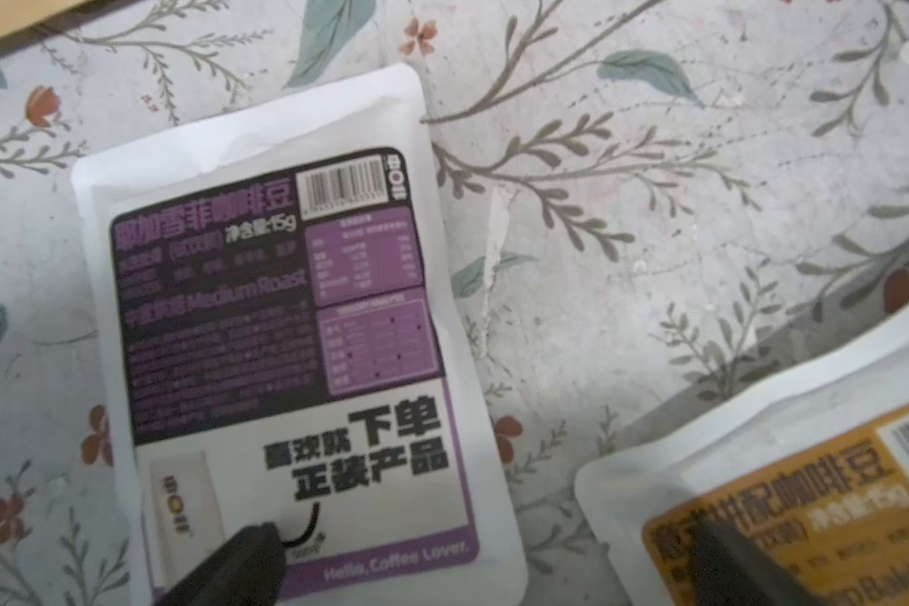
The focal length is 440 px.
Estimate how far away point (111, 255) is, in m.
0.11
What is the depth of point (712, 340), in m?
0.10
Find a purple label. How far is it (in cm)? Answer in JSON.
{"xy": [365, 255], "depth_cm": 10.3}
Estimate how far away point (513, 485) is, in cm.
10.5
